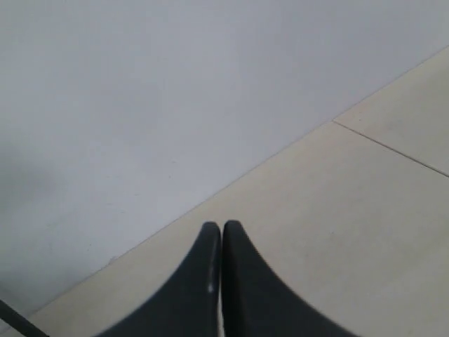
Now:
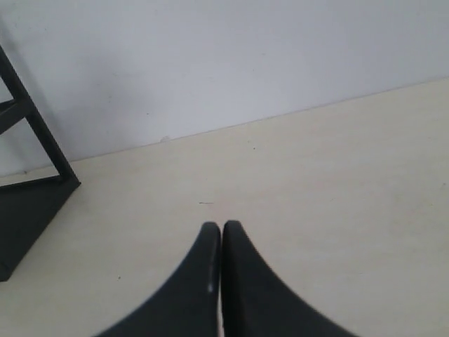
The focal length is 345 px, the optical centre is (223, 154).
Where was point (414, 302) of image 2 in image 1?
out of view
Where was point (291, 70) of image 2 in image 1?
[199, 168]
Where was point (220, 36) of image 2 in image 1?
[133, 164]
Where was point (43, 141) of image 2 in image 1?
[1, 315]
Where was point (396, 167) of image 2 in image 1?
[299, 229]
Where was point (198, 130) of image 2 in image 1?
[139, 241]
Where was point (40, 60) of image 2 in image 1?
out of view
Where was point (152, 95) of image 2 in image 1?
[88, 228]
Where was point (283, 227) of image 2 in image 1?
hidden
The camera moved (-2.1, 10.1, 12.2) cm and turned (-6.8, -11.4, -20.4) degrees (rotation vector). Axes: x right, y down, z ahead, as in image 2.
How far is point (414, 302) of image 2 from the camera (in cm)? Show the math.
Match in image 1: out of view, so can't triangulate
Depth by eye ≈ 29.1 cm
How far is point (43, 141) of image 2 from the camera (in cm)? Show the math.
Match in image 1: (1, 315)
Lens distortion: small
Corrected for the turn = (1, 315) rotated by (6.8, 11.4, 20.4) degrees = (64, 191)
Shift in y = 191 - 141 = 50 px
Pixels from centre = 191 - 154 = 37 px
Depth = (focal length · move down - pixels from centre · move ahead) / shift = (345 · 10.1 - 37 · 12.2) / 50 = (3484.5 - 451.4) / 50 = 3033.1 / 50 = 60.7 cm
